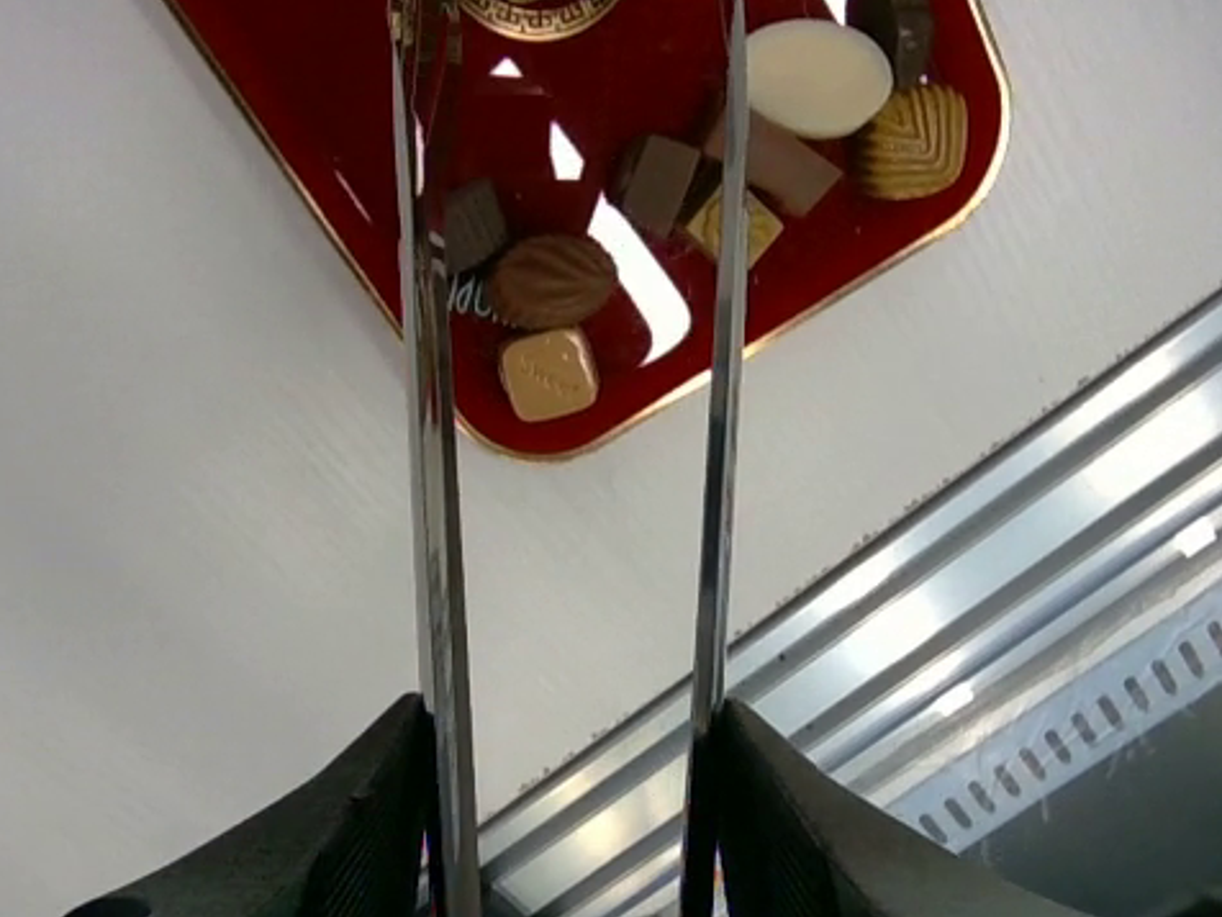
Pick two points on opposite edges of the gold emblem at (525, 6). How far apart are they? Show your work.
Physical size ≈ 3.7 cm
Endpoints: (463, 6), (612, 6)
Size in pixels = 612 - 463 = 149 px
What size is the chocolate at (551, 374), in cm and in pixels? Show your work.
Physical size ≈ 2.6 cm
Endpoints: (503, 387), (593, 364)
Size in pixels = √((593 - 503)² + (387 - 364)²) = 93 px
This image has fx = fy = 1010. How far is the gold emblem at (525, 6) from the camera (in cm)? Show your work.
Depth = focal length · physical size / size in pixels = 1010 · 3.7 / 149 = 25.1 cm
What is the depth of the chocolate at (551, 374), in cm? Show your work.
Depth = focal length · physical size / size in pixels = 1010 · 2.6 / 93 = 28.2 cm
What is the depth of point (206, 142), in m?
0.26
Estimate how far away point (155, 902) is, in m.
0.07
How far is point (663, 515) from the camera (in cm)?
31.6
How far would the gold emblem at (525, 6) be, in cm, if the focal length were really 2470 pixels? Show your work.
Depth = focal length · physical size / size in pixels = 2470 · 3.7 / 149 = 61.3 cm
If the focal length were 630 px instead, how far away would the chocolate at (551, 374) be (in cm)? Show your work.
Depth = focal length · physical size / size in pixels = 630 · 2.6 / 93 = 17.6 cm
